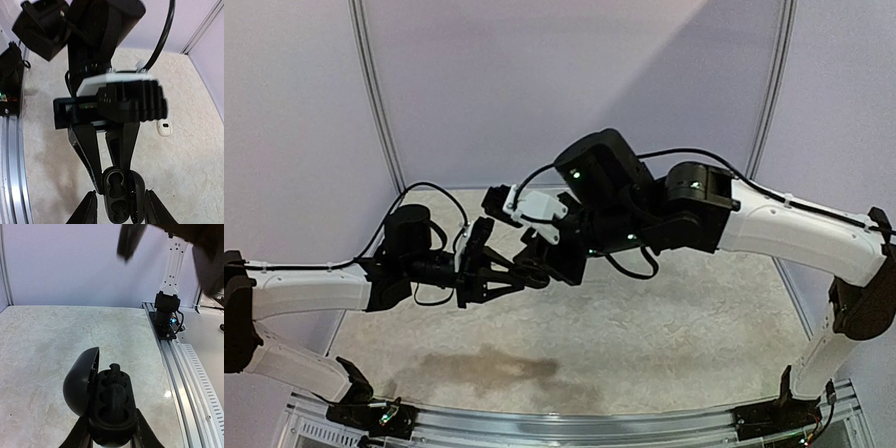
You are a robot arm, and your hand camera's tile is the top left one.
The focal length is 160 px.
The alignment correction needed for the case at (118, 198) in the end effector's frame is zero centimetres to the left and five centimetres down.
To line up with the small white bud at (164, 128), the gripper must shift right.
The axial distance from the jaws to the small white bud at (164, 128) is thirty-four centimetres.
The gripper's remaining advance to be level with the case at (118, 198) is four centimetres.
